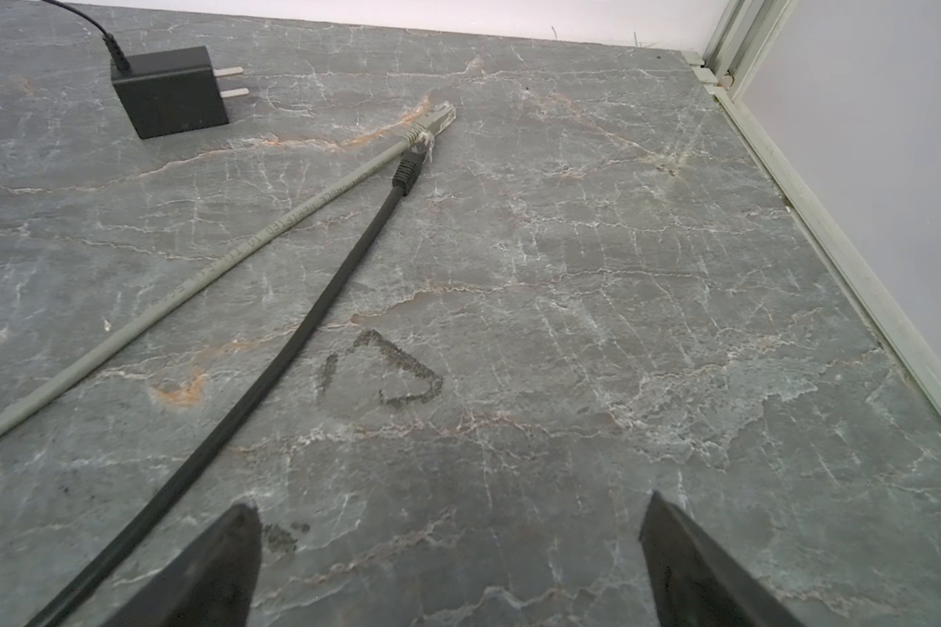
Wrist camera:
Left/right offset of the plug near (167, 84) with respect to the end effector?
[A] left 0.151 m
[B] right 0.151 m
[A] left 0.151 m
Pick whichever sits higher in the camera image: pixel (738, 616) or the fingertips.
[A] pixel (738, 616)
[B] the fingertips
[B] the fingertips
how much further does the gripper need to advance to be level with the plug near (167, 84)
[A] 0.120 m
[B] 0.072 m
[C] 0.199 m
[C] 0.199 m
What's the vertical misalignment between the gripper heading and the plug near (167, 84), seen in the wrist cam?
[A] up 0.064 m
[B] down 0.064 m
[A] up 0.064 m
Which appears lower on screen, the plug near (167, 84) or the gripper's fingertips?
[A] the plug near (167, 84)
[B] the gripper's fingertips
[B] the gripper's fingertips
